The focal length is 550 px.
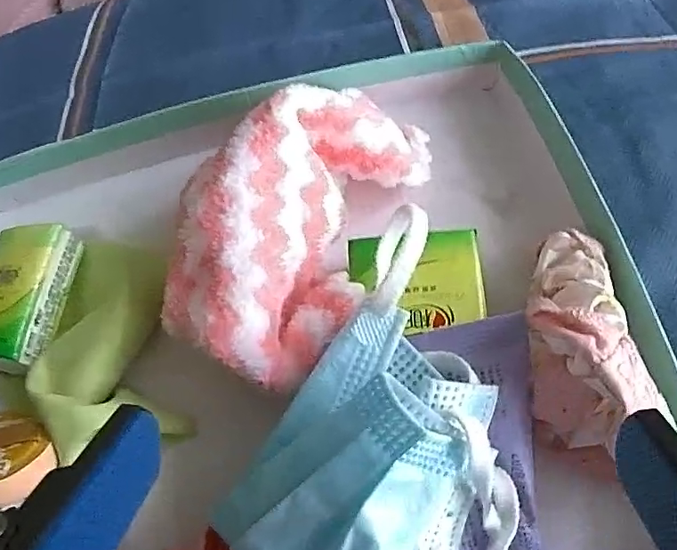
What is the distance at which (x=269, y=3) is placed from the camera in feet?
0.999

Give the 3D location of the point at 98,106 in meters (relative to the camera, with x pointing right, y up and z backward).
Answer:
(-0.138, 0.093, -0.280)

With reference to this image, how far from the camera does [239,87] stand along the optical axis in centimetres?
27.0

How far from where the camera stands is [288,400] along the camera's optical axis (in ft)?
0.645

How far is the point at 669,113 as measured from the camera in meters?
0.226

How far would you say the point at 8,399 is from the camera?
207mm

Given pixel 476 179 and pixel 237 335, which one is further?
pixel 476 179

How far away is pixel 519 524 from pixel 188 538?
0.115 meters

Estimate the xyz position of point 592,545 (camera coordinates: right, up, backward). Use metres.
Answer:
(0.085, -0.094, -0.157)

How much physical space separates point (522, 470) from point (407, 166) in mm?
119

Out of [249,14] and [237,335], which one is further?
[249,14]

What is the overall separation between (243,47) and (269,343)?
0.197 metres

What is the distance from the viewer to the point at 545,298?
0.166m

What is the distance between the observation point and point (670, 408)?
0.501 feet

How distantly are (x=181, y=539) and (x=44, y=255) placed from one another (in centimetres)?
12.4

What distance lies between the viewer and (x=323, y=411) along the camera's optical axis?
0.487ft
